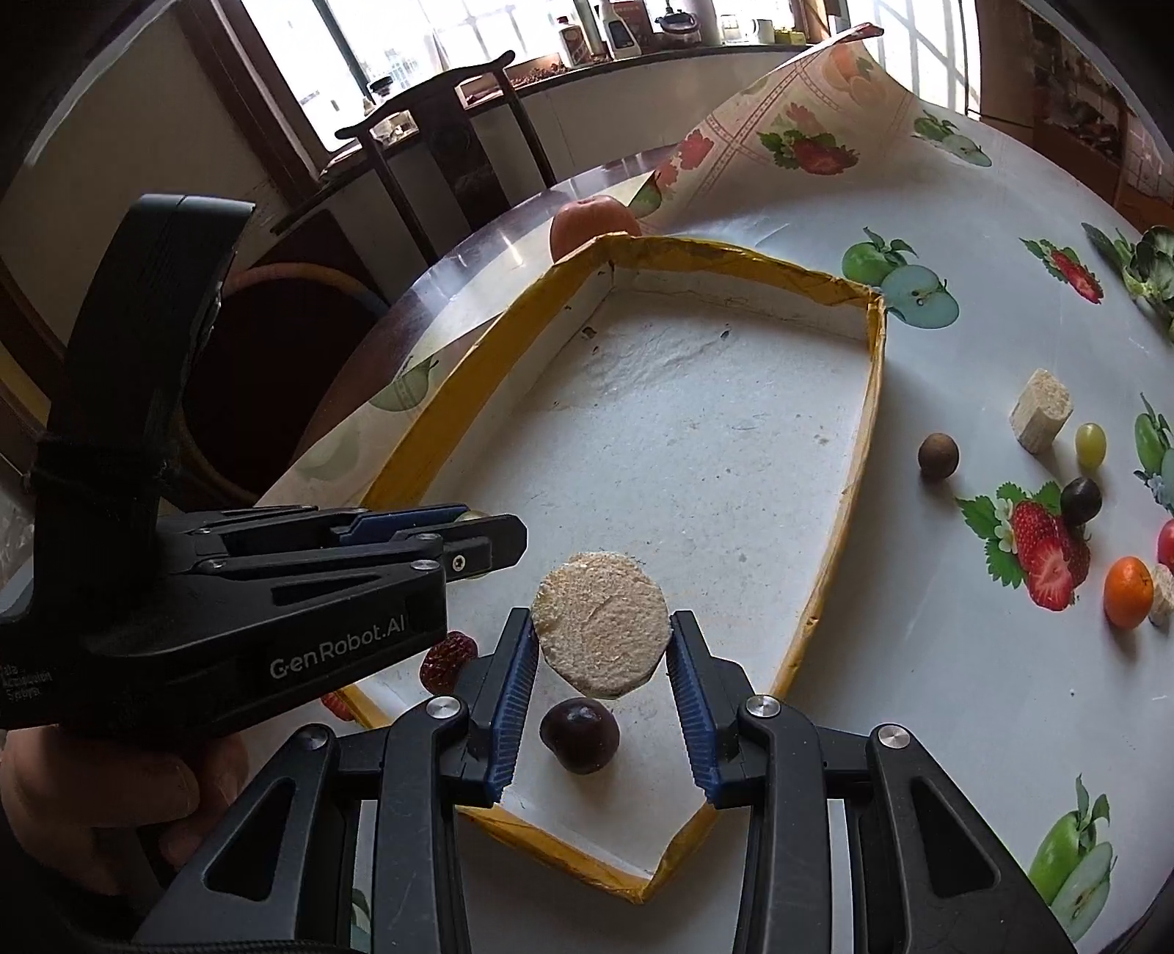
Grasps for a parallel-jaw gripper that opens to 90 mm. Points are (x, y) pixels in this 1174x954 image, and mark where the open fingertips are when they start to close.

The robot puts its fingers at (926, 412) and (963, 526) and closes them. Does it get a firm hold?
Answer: Yes

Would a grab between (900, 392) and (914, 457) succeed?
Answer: No

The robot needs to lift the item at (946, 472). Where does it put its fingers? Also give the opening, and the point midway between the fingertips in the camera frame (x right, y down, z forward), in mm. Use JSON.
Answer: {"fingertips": [[900, 440], [966, 492]], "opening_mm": 43, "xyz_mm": [158, -19, 171]}

